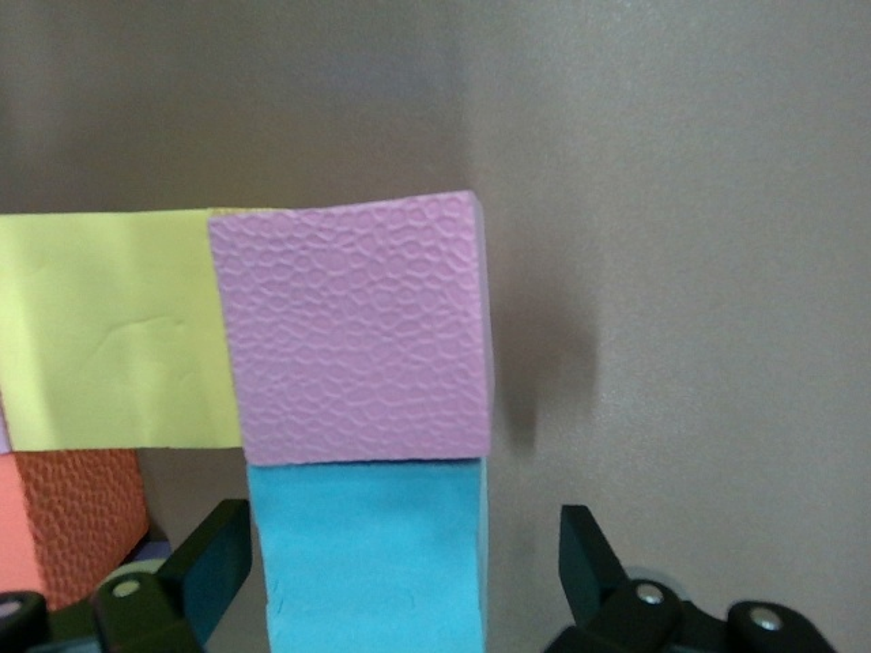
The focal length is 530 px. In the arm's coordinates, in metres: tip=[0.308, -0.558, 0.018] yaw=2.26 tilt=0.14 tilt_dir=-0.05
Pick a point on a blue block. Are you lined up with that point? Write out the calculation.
Blue block: pixel (373, 544)
Spot straight below the gripper: (406, 531)
Offset right in the image ~ -0.003 m
Offset up in the image ~ 0.017 m (as if seen from straight overhead; perspective puts the point's pixel below the landing spot)
Image right, in the arm's axes = (cos(yaw), sin(yaw)) = (cos(2.26), sin(2.26)) = (-0.636, 0.772)
Image up, in the arm's axes = (-sin(yaw), cos(yaw)) = (-0.772, -0.636)
Move = offset right * image right + offset up * image up = -0.003 * (-0.636, 0.772) + 0.017 * (-0.772, -0.636) = (-0.011, -0.013) m
New position = tip + move = (0.308, -0.558) + (-0.011, -0.013) = (0.297, -0.571) m
Distance to move = sqrt((-0.011)**2 + (-0.013)**2) = 0.017 m
Lined up (within 0.02 m)? 0.017 < 0.02, so yes
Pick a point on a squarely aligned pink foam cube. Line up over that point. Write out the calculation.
Squarely aligned pink foam cube: pixel (358, 320)
Spot straight below the gripper: (406, 531)
Offset right in the image ~ -0.002 m
Offset up in the image ~ 0.073 m
Image right, in the arm's axes = (cos(yaw), sin(yaw)) = (cos(2.26), sin(2.26)) = (-0.636, 0.772)
Image up, in the arm's axes = (-sin(yaw), cos(yaw)) = (-0.772, -0.636)
Move = offset right * image right + offset up * image up = -0.002 * (-0.636, 0.772) + 0.073 * (-0.772, -0.636) = (-0.055, -0.048) m
New position = tip + move = (0.308, -0.558) + (-0.055, -0.048) = (0.253, -0.606) m
Distance to move = sqrt((-0.055)**2 + (-0.048)**2) = 0.073 m
Already lined up (within 0.02 m)? 0.073 >= 0.02, so no
